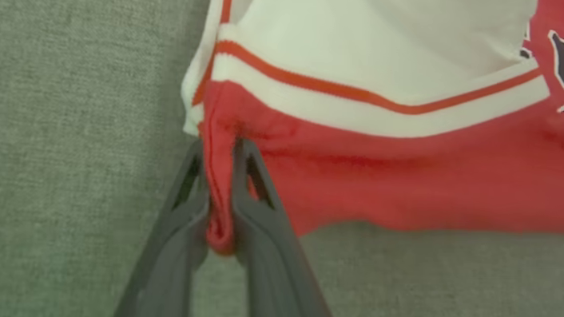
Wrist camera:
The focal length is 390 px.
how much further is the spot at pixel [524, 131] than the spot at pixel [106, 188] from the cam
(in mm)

Approximately 94 millimetres.

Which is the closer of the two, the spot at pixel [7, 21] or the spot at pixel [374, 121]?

The spot at pixel [7, 21].

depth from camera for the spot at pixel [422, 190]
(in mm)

Approximately 154 millimetres.

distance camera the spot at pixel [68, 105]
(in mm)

Approximately 98 millimetres.

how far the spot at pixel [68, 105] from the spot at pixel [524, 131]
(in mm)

Approximately 191 millimetres.

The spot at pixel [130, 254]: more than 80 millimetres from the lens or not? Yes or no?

Yes.

